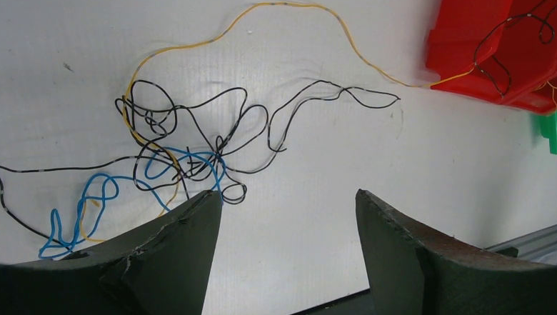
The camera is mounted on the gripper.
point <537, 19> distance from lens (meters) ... 0.33
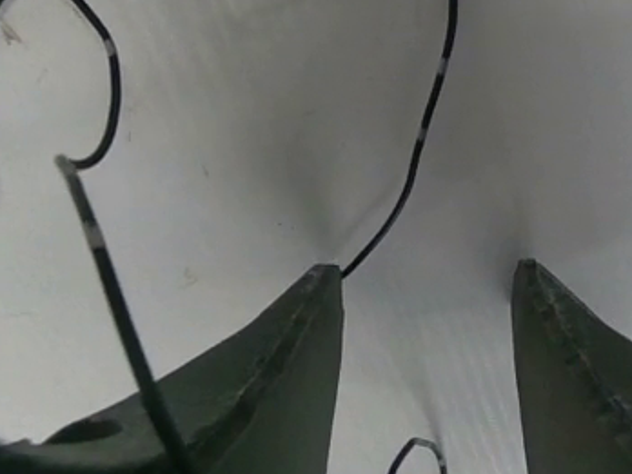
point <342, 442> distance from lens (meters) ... 0.19
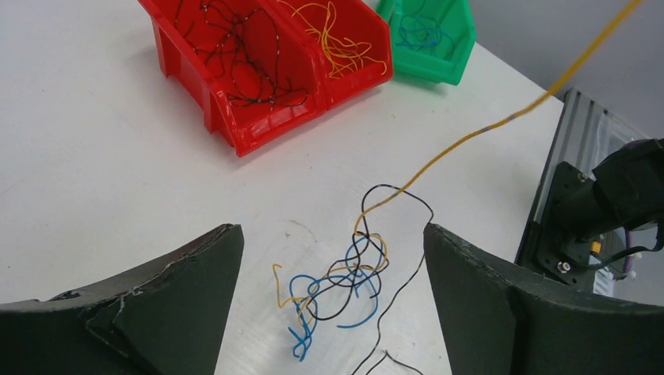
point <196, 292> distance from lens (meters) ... 0.10
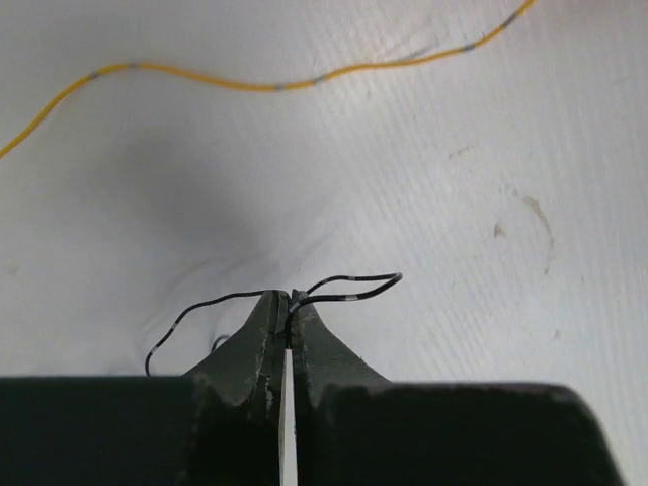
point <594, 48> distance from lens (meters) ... 0.15
